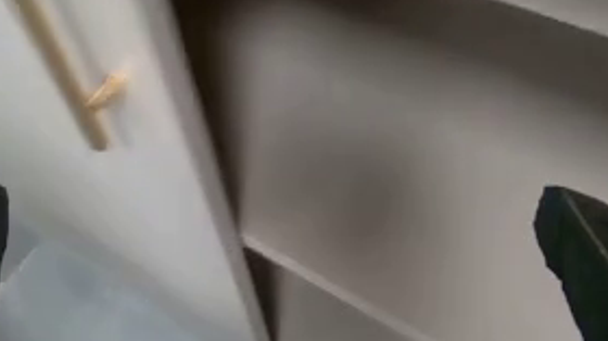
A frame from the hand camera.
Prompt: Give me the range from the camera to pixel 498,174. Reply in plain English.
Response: The camera sees pixel 498,174 at a depth of 53.2 cm.

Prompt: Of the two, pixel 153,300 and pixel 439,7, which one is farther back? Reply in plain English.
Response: Comparing how far pixel 153,300 and pixel 439,7 are from the camera, the farther is pixel 153,300.

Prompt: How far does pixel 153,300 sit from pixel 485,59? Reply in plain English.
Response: The direct distance between pixel 485,59 and pixel 153,300 works out to 49.5 cm.

